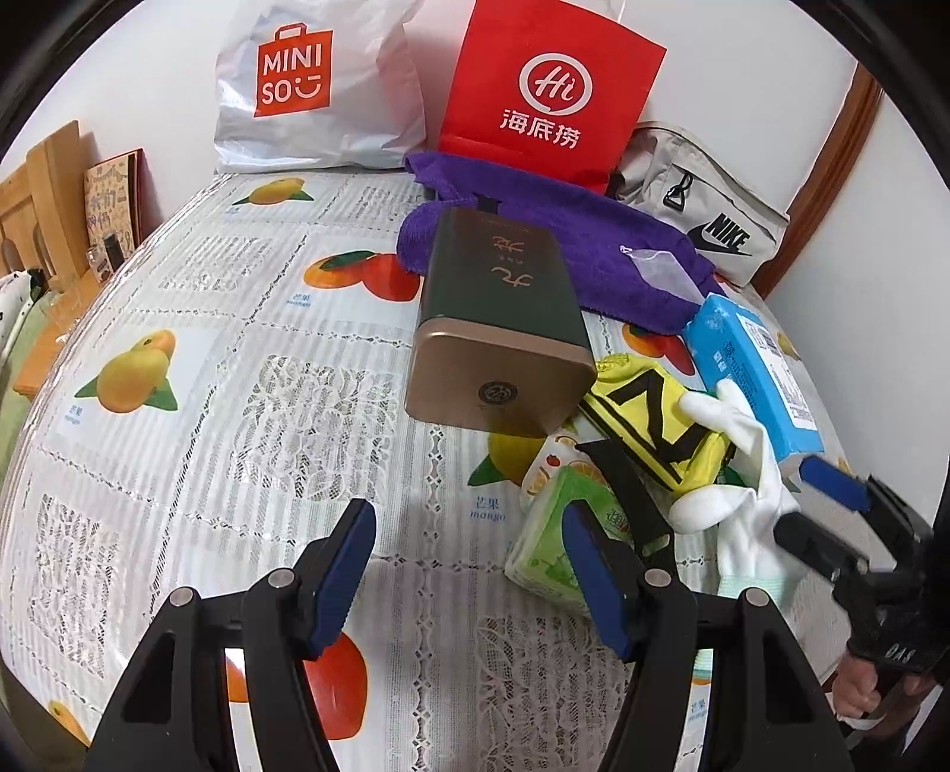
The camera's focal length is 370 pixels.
Q1. Tell me the width of the dark green tin in the real world.
A1. 0.076 m

